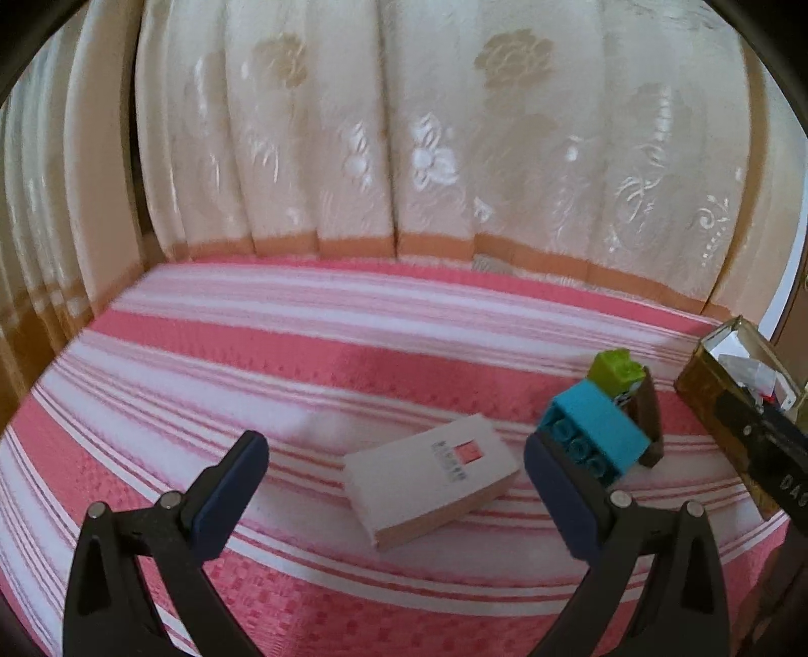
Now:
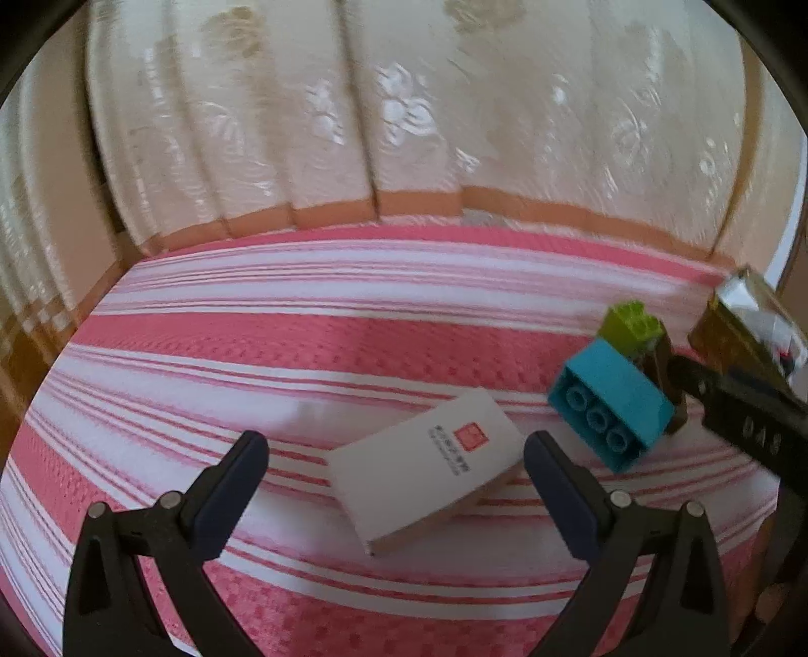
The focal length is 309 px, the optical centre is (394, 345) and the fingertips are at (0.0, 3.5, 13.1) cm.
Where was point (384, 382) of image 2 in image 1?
[393, 404]
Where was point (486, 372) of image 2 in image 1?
[484, 403]
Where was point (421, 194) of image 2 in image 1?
[438, 237]
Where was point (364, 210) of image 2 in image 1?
[384, 247]
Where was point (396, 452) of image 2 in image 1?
[405, 458]
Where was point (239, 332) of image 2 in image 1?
[261, 346]
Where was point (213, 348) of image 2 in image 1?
[236, 357]
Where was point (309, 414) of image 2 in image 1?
[324, 425]
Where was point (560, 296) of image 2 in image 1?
[555, 342]
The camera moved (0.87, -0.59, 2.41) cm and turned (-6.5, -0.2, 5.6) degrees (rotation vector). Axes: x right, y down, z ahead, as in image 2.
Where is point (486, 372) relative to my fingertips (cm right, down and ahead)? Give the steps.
Same point in image 1: (484, 403)
Lens distortion: too large to triangulate
Depth ≈ 17.5 cm
Right of the camera ≈ 5.4 cm
Down from the camera ≈ 1.6 cm
Offset = (right, down, depth) - fingertips = (5.4, 1.6, 17.5) - (0.0, 3.5, 13.1) = (5.4, -1.9, 4.4) cm
Between the fingers? no
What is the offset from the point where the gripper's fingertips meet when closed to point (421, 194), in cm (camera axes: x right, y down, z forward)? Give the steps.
Same point in image 1: (438, 237)
Lens distortion: small
Without the rotation = (438, 237) rotated by (6.5, 0.2, -5.6) degrees = (428, 192)
Parallax in x = 428 - 421 = 7 px, too small to triangulate
Depth ≈ 29.2 cm
Right of the camera ≈ 2.8 cm
Down from the camera ≈ -15.6 cm
Offset = (right, down, depth) - fingertips = (2.8, -15.6, 29.2) - (0.0, 3.5, 13.1) = (2.8, -19.1, 16.1) cm
Between the fingers? no
